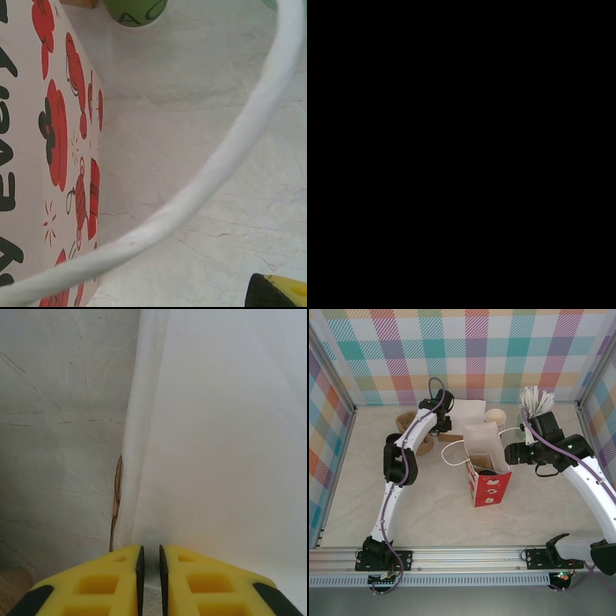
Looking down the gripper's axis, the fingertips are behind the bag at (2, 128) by 3.8 cm.
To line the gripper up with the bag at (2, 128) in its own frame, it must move 3.3 cm up.
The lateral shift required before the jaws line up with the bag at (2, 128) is 3.5 cm to the left.
